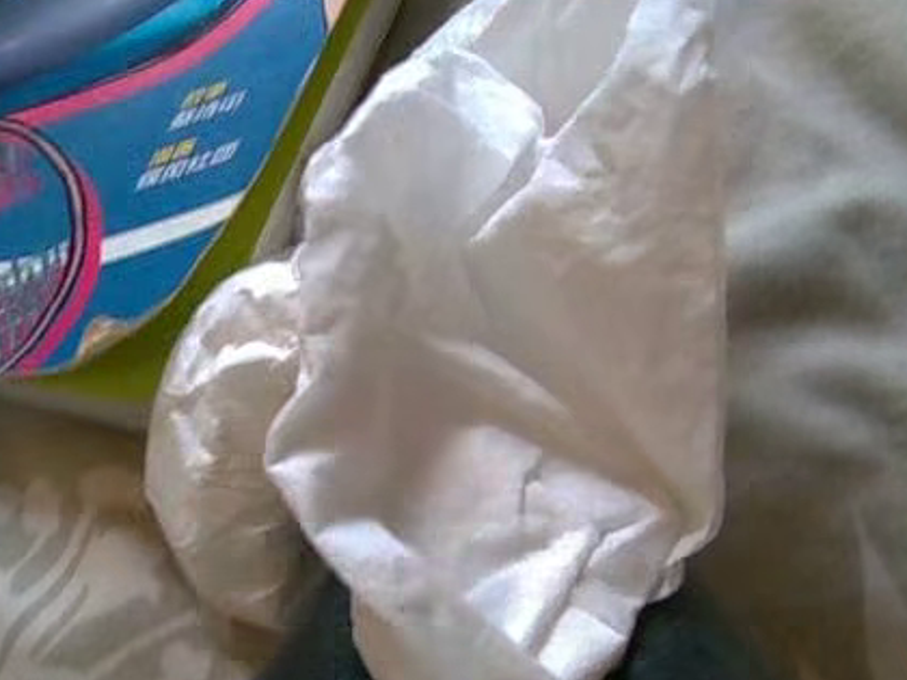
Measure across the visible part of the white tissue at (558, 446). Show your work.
Real span ≈ 3.9 cm
Endpoints: (266, 446), (720, 446)
Span in pixels = 720 − 266 = 454 px
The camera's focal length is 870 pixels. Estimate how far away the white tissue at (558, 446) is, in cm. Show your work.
Distance from the camera = focal length × real span ÷ span in pixels = 870 × 3.9 ÷ 454 = 7.5 cm
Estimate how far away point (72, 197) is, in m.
0.108
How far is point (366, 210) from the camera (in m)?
0.075
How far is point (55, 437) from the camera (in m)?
0.107
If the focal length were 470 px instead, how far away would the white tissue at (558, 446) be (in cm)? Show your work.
Distance from the camera = focal length × real span ÷ span in pixels = 470 × 3.9 ÷ 454 = 4.0 cm
